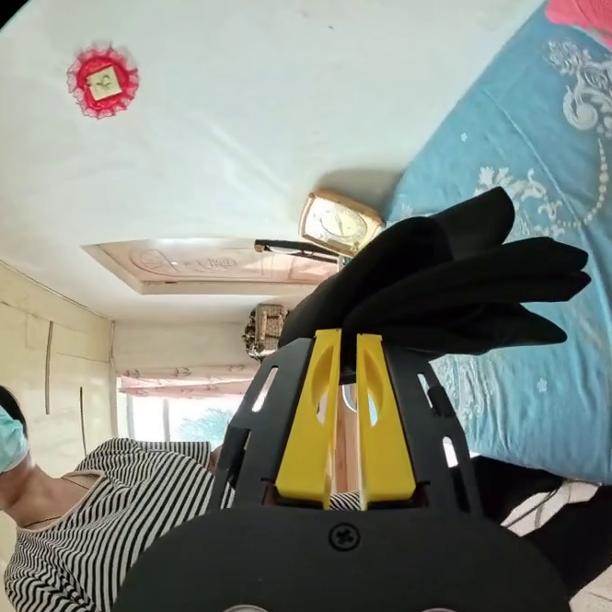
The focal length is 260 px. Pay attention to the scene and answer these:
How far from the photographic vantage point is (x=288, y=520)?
0.044 metres

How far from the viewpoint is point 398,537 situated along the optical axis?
0.037 metres

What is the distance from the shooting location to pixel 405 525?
39 millimetres

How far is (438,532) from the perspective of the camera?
0.117 feet

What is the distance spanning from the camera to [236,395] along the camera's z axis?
4.611 metres

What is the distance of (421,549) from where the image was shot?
0.033m

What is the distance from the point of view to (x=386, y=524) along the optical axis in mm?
40
